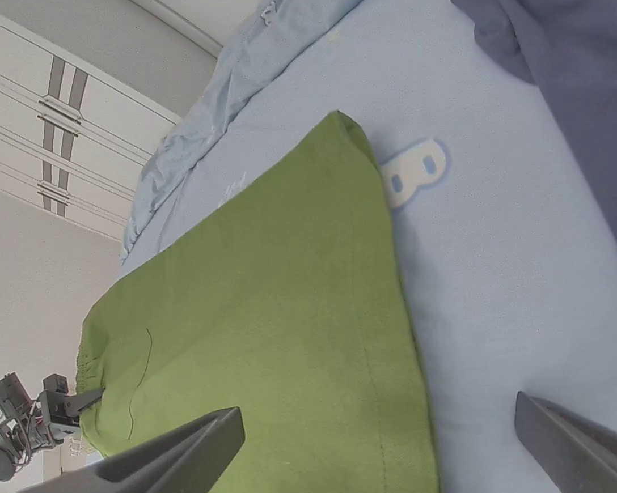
### camera to the spot at [313, 42] distance pls
I need it in metres.
~0.381 metres.

### Tell me how far into the scene the spot at [511, 324] sits, measured from the camera. I need it in metres.
~0.077 metres.

### How much distance separates the camera from the spot at [447, 434] (metres)?
~0.078 metres.

### Taking depth into account, what's the distance between the spot at [313, 42] and the spot at [511, 324] (metres)?
~0.445 metres.

### how far between the spot at [447, 434] and the spot at [291, 433]
I need it in metres.
~0.071 metres.

### Compare the spot at [342, 398] with the spot at [380, 455]: which one is closer to the camera?
The spot at [380, 455].

### Find the distance between the spot at [291, 433] and the camera. I need it in metres.
~0.119 metres.

